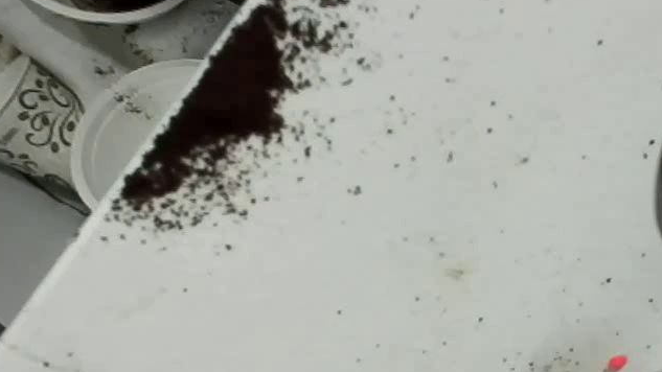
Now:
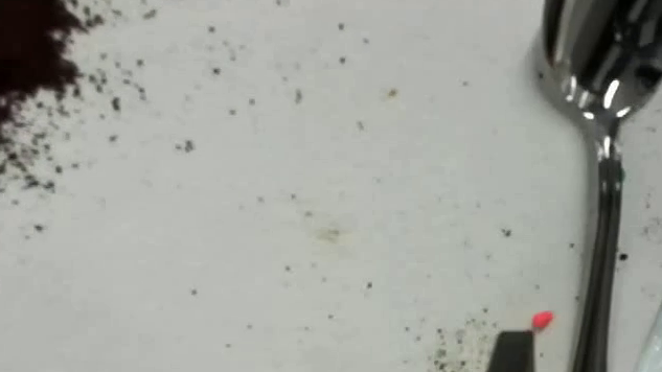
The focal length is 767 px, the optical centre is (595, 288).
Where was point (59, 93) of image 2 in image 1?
[265, 139]
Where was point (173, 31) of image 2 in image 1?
[362, 97]
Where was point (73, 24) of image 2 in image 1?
[287, 85]
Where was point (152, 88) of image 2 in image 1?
[337, 141]
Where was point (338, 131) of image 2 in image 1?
[476, 188]
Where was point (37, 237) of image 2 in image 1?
[225, 254]
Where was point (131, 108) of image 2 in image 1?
[318, 155]
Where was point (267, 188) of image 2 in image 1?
[412, 230]
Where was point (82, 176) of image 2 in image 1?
[270, 207]
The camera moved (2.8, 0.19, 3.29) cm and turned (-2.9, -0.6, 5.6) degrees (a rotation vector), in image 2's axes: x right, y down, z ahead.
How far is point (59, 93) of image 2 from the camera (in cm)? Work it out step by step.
Same point in image 1: (265, 139)
Lens distortion: small
Without the rotation = (265, 139) rotated by (2.9, 0.6, -5.6) degrees = (256, 132)
Disparity in x = 256 - 59 = 197 px
Pixels from centre = 256 - 595 = -339 px
Depth = (focal length * move right - pixels from centre * move ahead) / disparity = (767 * 2.8 - (-339) * 3.29) / 197 = (2147.6 - (-1115.31)) / 197 = 3262.91 / 197 = 16.6 cm
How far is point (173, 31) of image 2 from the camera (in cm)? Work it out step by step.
Same point in image 1: (362, 97)
Lens distortion: small
Without the rotation = (362, 97) rotated by (2.9, 0.6, -5.6) degrees = (348, 80)
Disparity in x = 348 - 173 = 175 px
Pixels from centre = 348 - 595 = -247 px
Depth = (focal length * move right - pixels from centre * move ahead) / disparity = (767 * 2.8 - (-247) * 3.29) / 175 = (2147.6 - (-812.63)) / 175 = 2960.23 / 175 = 16.9 cm
